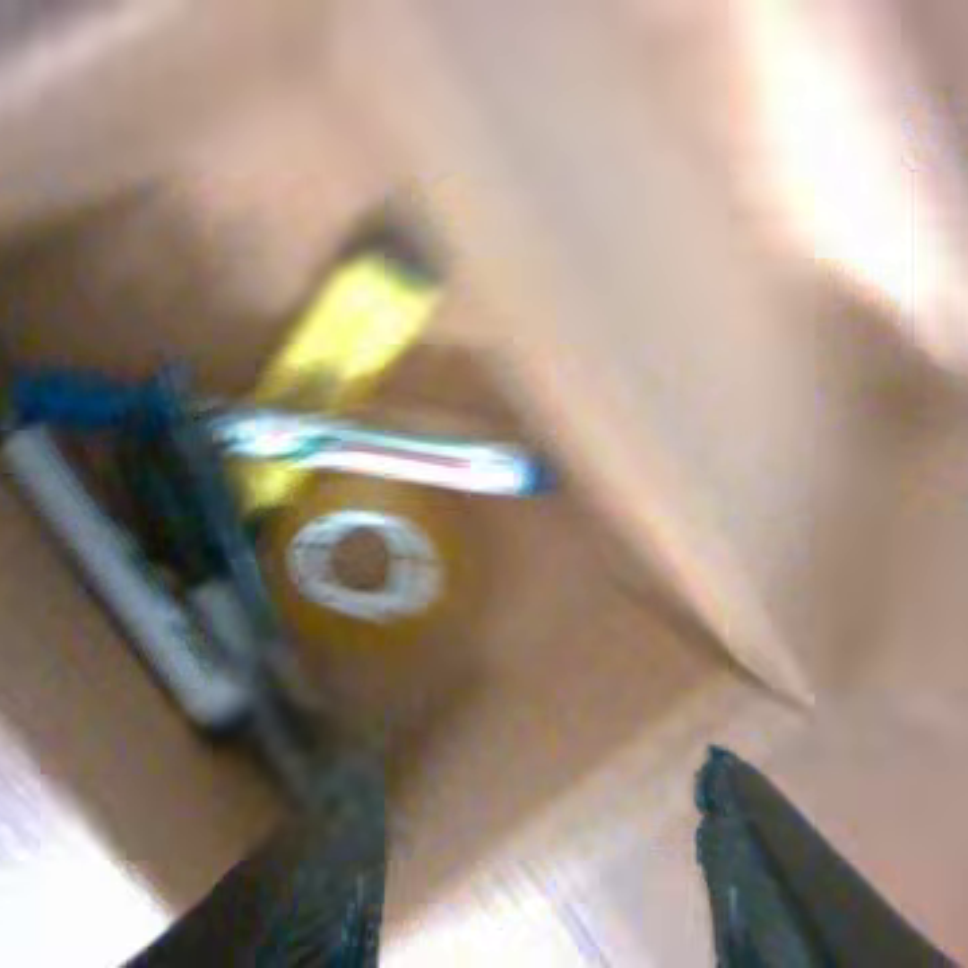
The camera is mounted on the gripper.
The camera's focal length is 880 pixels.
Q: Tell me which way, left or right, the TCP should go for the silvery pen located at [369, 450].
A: left
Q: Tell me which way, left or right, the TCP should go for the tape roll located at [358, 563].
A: left
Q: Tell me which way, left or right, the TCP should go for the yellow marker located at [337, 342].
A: left
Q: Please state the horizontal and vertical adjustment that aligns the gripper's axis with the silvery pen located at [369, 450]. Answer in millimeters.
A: left: 62 millimeters, down: 42 millimeters
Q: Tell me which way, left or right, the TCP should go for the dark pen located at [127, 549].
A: left
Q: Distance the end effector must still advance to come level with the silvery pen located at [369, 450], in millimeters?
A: ~199 millimeters
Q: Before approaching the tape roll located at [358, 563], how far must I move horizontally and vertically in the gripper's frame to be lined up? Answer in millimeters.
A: left: 66 millimeters, down: 78 millimeters
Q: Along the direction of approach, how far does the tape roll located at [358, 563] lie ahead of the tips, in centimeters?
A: ~18.7 centimeters
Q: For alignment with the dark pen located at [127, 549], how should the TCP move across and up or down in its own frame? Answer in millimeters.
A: left: 126 millimeters, down: 54 millimeters
